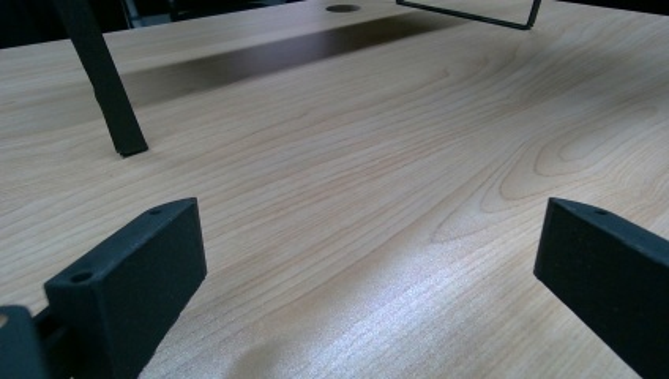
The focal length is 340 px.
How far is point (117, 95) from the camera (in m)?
0.260
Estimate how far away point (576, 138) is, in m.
0.292
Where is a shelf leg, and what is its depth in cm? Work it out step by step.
Position in the image: (106, 87)
Endpoints: (90, 80), (116, 69)
Size in pixels = √((116 - 90)² + (80 - 69)²) = 28 px
Real size ≈ 2.0 cm
Distance = focal length × real size / size in pixels = 340 × 2.0 / 28 = 24.3 cm
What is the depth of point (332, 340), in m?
0.159
